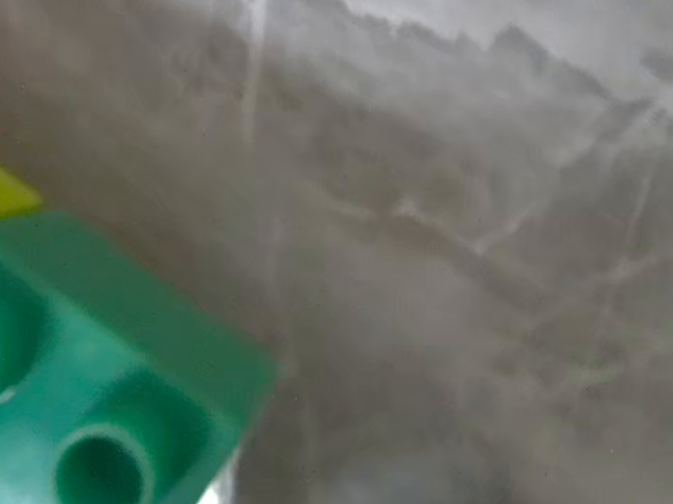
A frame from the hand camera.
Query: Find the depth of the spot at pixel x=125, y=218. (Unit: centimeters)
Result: 10.1cm
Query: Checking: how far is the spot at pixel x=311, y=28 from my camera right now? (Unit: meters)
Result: 0.094m
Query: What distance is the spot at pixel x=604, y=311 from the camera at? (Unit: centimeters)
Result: 9.6cm
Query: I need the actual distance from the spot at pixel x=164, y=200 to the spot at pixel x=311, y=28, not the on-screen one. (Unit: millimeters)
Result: 31mm
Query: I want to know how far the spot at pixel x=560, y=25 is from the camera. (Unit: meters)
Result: 0.090m
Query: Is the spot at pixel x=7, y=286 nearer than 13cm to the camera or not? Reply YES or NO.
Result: YES
